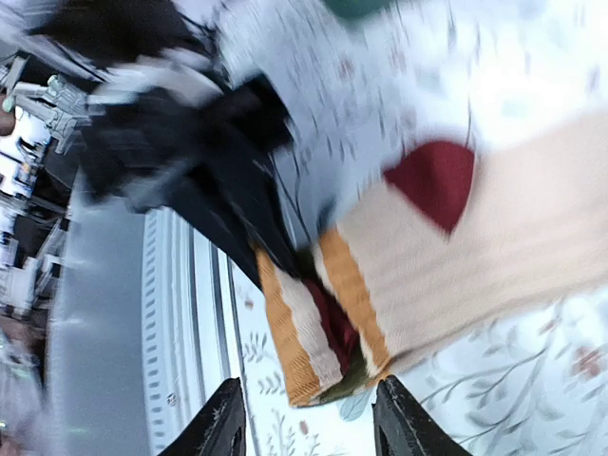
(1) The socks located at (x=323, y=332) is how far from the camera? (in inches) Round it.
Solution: 6 inches
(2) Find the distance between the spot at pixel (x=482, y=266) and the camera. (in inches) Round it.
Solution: 5 inches
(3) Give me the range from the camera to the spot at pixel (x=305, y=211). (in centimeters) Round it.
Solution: 21 centimeters
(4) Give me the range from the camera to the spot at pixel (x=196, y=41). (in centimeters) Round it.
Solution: 17 centimeters
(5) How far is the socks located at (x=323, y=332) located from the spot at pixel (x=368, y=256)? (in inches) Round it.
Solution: 2 inches
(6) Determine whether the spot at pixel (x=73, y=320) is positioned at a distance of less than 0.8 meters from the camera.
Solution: yep
